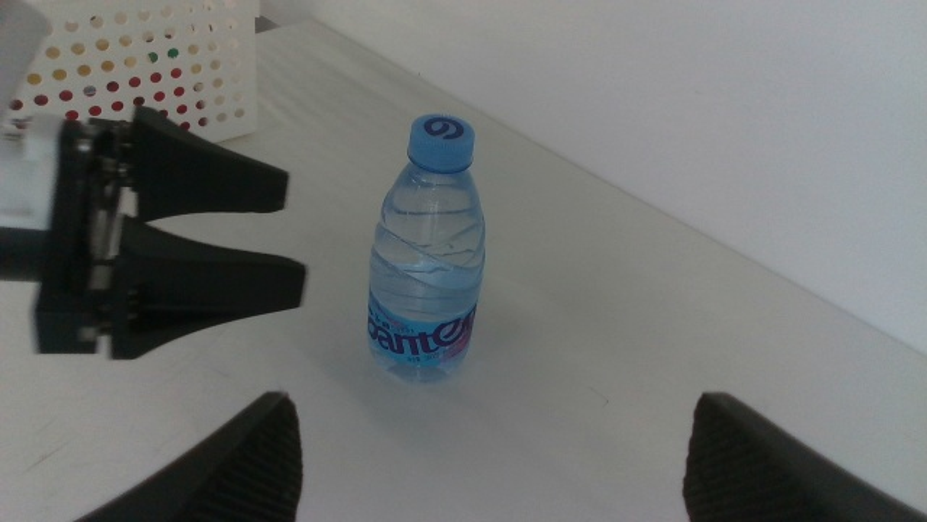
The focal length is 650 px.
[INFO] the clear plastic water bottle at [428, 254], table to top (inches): 6.3
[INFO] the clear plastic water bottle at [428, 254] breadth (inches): 2.4
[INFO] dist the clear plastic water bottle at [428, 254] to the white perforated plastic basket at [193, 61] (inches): 11.2
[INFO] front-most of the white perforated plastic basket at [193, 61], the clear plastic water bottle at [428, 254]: clear plastic water bottle
